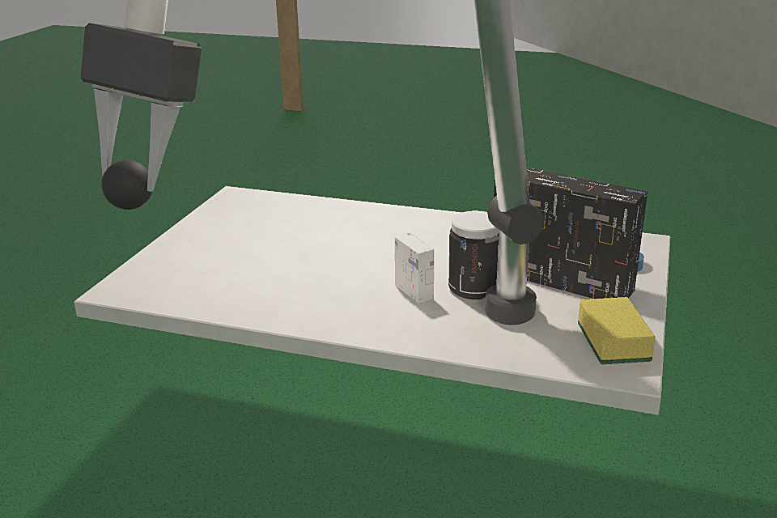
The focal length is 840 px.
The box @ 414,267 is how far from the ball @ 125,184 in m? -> 0.48
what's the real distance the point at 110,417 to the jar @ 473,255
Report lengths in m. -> 1.25
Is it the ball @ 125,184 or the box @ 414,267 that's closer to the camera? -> ball
